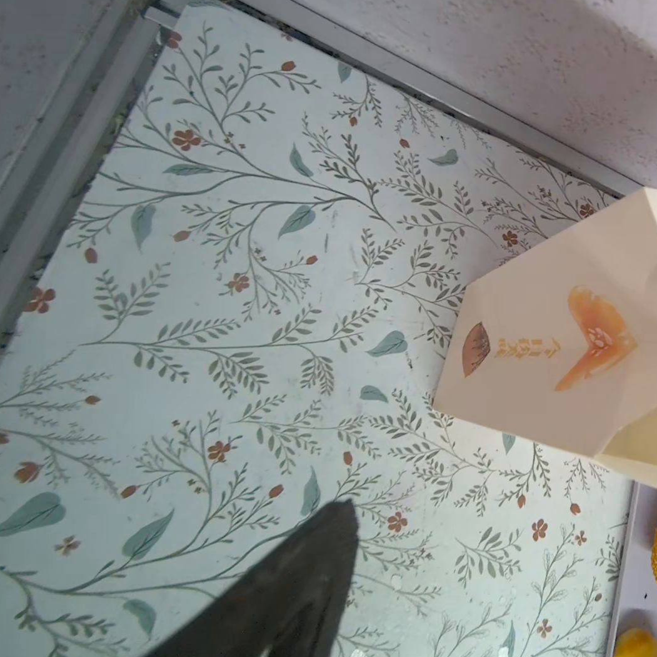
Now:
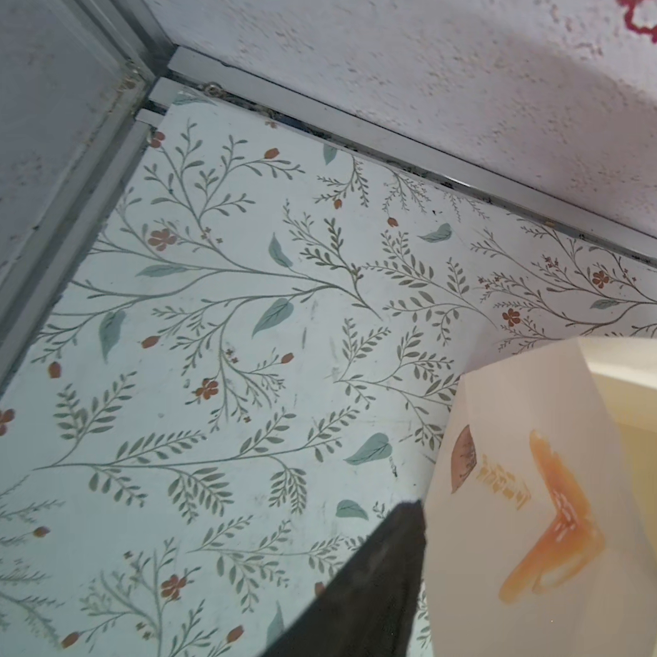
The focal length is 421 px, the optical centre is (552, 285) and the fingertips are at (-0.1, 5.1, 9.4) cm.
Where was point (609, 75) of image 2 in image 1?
[616, 21]
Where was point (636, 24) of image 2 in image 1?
out of view
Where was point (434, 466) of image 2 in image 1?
[444, 361]
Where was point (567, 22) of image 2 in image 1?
out of view
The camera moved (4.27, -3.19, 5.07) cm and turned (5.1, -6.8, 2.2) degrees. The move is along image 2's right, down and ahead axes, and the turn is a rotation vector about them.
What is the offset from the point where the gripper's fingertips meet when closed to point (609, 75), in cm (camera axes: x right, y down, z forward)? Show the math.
In image 1: (616, 21)
Lens distortion: small
Without the rotation = (616, 21) rotated by (-5.1, 6.8, -2.2) degrees = (654, 62)
Parallax in x = 654 - 609 = 45 px
Pixels from centre = 654 - 552 = 102 px
Depth = (focal length · move right - pixels from centre · move ahead) / parallax = (421 · 4.27 - 102 · 5.07) / 45 = (1797.67 - 517.14) / 45 = 1280.53 / 45 = 28.5 cm
Right of the camera ≈ 3.9 cm
Down from the camera ≈ -13.3 cm
From the fingertips = (right, down, depth) - fingertips = (3.9, -13.3, 28.5) - (-0.1, 5.1, 9.4) = (4.0, -18.4, 19.1) cm
Would closing now pinch that exact spot? no
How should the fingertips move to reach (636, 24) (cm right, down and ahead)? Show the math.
In image 1: out of view, so can't triangulate
Estimated depth ≈ 24.4 cm
Right of the camera ≈ 4.9 cm
Down from the camera ≈ -14.2 cm
From the fingertips = (right, down, depth) - fingertips = (4.9, -14.2, 24.4) - (-0.1, 5.1, 9.4) = (5.0, -19.3, 15.0) cm
Would closing now pinch that exact spot? no
